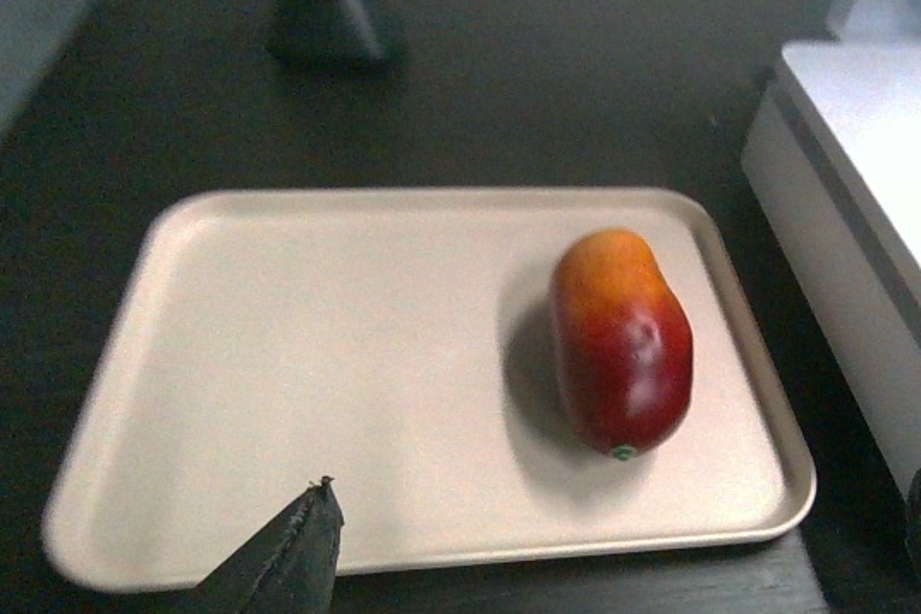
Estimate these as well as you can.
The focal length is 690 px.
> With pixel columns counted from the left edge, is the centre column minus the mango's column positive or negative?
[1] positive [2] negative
2
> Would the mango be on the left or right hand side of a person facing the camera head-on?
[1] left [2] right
1
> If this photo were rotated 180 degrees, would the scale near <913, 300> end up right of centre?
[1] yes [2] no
2
